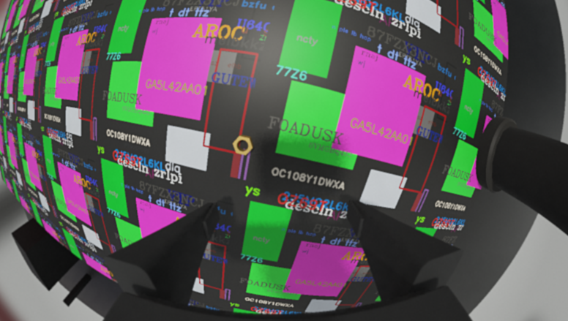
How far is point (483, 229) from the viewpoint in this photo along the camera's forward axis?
4.304 feet

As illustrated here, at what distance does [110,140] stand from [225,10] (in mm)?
160

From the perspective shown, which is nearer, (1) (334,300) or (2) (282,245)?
(2) (282,245)

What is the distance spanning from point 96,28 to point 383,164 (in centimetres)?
31.6

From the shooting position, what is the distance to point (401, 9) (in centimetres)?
11.7

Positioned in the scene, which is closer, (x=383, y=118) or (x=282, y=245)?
(x=383, y=118)

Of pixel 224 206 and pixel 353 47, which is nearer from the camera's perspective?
pixel 353 47

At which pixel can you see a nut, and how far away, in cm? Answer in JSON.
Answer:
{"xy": [239, 148], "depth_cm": 14.9}

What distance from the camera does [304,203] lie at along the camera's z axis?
16.6 centimetres

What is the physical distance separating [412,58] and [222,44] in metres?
0.15

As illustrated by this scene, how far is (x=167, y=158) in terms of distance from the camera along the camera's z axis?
0.509 feet

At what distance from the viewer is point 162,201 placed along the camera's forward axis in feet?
0.55

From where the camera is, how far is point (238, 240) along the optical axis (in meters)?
0.18

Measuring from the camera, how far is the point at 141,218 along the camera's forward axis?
174 mm

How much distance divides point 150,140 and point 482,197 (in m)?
2.21

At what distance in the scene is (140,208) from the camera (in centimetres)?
17.1

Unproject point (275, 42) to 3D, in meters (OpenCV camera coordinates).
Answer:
(-0.006, -0.085, 0.130)

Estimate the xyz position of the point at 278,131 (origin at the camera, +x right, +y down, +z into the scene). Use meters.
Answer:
(-0.004, -0.021, 0.149)
